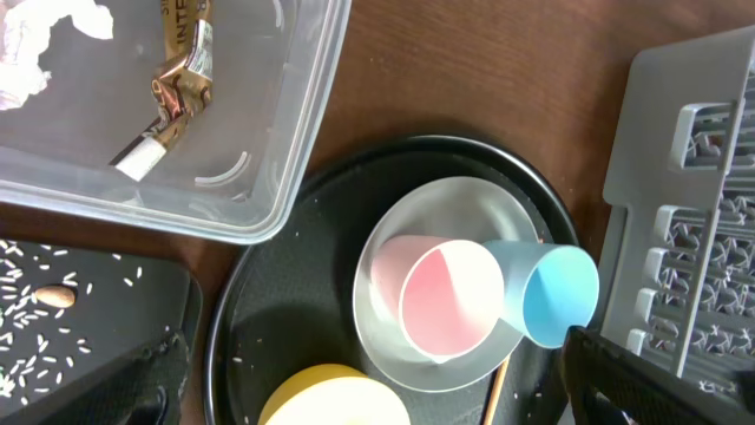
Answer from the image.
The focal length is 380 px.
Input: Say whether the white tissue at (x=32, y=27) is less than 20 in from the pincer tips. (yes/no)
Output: Yes.
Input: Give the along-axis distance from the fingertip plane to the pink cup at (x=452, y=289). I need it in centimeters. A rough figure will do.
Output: 14 cm.
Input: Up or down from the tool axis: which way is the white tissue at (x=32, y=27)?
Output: Up.
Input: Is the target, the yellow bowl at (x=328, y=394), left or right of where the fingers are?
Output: Left.
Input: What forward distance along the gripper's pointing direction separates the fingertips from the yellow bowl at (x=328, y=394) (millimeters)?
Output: 111 mm.
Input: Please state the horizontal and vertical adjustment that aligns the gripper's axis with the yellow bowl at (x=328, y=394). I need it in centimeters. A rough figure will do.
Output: 3 cm to the left, 16 cm down.
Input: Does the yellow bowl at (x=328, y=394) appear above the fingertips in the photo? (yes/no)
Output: No.
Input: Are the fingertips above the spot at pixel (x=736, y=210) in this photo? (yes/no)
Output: No.
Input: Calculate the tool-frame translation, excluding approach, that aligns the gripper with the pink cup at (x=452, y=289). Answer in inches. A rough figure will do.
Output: 2 in to the right, 3 in down.
